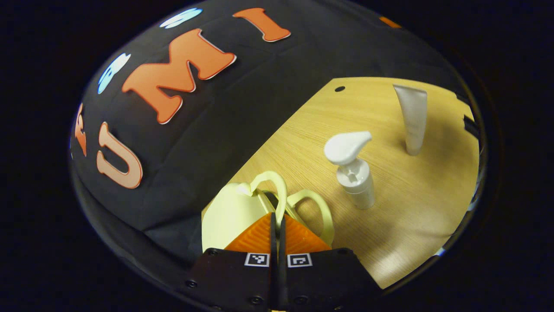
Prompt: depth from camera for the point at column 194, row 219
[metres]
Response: The camera is 0.665 m from the point at column 194, row 219.

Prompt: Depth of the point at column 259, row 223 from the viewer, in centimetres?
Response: Depth: 11.6 cm.

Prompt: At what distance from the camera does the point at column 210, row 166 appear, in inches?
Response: Roughly 22.8 in from the viewpoint.

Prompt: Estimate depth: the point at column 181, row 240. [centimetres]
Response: The camera is 58.3 cm from the point at column 181, row 240.

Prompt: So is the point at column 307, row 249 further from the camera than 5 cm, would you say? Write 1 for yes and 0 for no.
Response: 1

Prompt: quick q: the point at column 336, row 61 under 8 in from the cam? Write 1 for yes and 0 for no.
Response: 0

